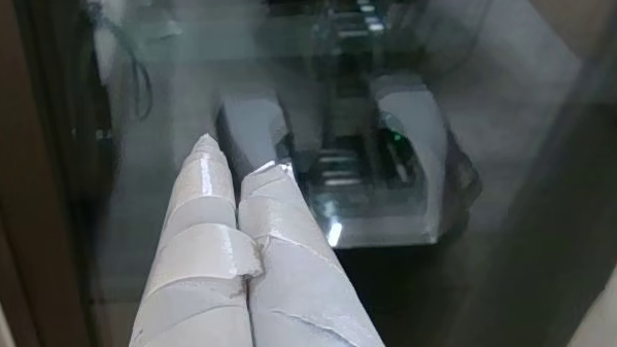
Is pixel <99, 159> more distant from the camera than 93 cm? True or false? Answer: False
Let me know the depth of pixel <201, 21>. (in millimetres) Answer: 629 mm
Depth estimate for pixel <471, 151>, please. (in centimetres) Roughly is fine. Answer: 78 cm
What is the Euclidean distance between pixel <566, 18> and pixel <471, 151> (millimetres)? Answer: 160 mm
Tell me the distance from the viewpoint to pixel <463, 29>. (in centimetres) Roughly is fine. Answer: 68 cm
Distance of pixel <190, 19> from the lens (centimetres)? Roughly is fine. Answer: 63 cm
